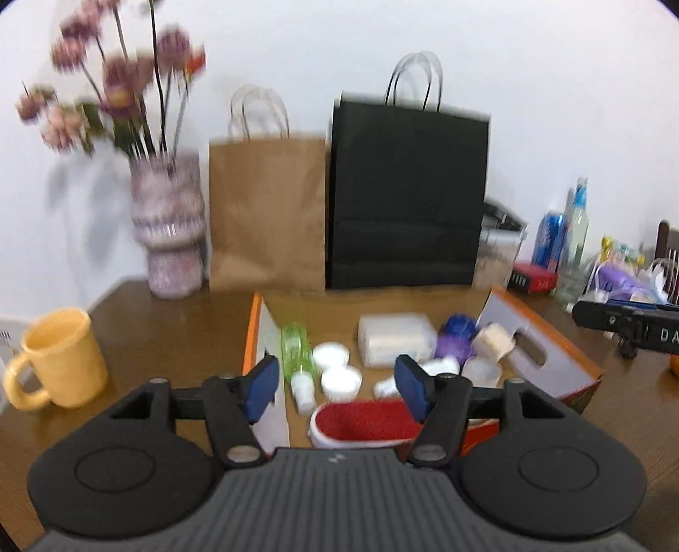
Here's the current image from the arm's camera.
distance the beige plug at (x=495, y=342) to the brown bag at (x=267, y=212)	38.8 centimeters.
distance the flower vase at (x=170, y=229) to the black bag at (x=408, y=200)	37.5 centimeters.
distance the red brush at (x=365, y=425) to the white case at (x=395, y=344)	13.2 centimeters.
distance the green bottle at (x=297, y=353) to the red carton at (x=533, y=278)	49.8 centimeters.
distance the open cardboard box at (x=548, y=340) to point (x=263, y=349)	31.3 centimeters.
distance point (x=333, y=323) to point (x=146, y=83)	40.9 centimeters.
